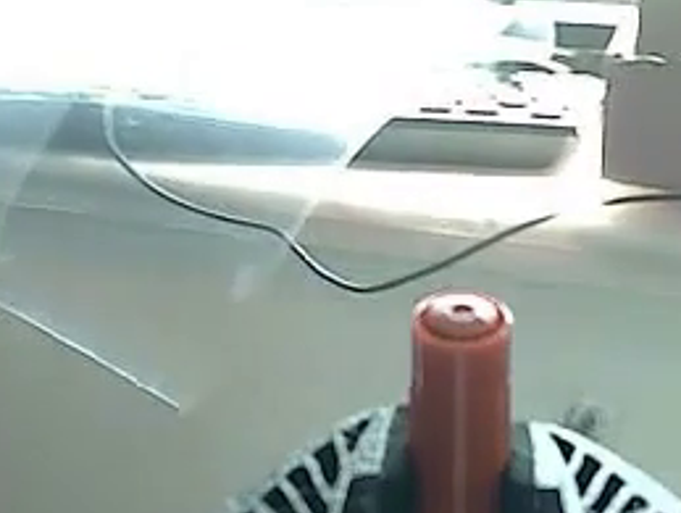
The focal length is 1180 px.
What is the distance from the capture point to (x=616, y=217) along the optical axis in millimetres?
452

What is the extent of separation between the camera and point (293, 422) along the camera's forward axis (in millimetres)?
550

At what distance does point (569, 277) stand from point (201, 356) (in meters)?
0.19

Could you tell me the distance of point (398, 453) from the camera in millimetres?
133

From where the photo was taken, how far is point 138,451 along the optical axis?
609 millimetres

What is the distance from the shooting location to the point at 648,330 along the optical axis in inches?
17.63

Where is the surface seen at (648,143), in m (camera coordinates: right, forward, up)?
(0.122, 0.462, 0.046)

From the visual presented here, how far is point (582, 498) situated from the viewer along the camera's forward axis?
0.12 meters

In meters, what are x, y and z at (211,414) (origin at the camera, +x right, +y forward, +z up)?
(-0.059, 0.574, -0.074)

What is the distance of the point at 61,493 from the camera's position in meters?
0.65

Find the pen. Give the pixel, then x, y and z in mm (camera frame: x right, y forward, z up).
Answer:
(458, 380), at (13, 129, -14)

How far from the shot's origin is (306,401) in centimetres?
54.2
